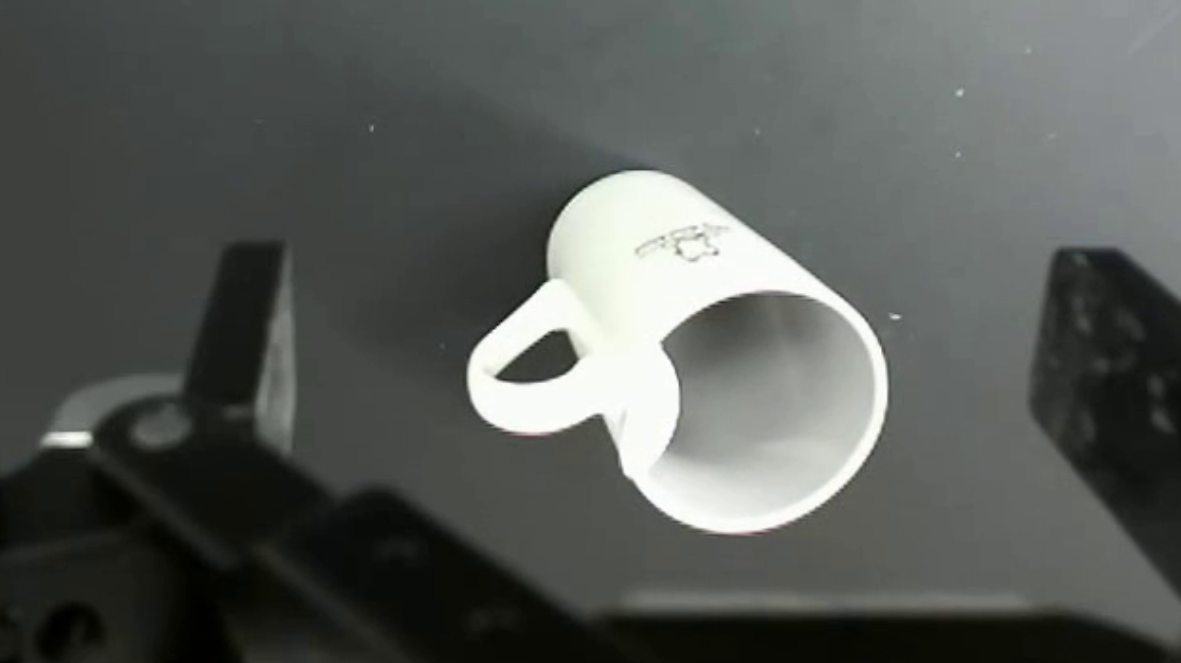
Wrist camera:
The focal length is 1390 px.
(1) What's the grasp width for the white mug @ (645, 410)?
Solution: Close to 8.5 cm.
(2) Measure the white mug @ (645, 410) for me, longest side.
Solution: I'd say 12.4 cm.
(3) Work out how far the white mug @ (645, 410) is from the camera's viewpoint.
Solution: Roughly 41.5 cm from the viewpoint.
